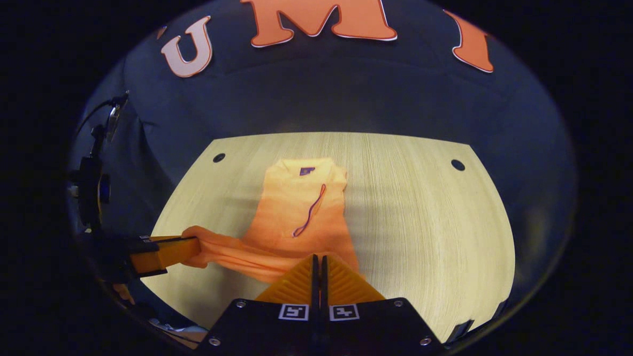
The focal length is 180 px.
Prompt: Pixel (383, 143) vs pixel (398, 186): how much deeper into the scene is the first?
Response: Depth difference is 112 mm.

Prompt: How far away from the viewer does pixel (261, 167) sit?
Response: 500 mm or so.

Prompt: Can you tell me which is farther away, pixel (318, 99) or pixel (185, 273)?
Response: Pixel (318, 99) sits farther back.

Prompt: Can you estimate how far pixel (356, 196) is from pixel (383, 143)?
Response: 244 mm or so.

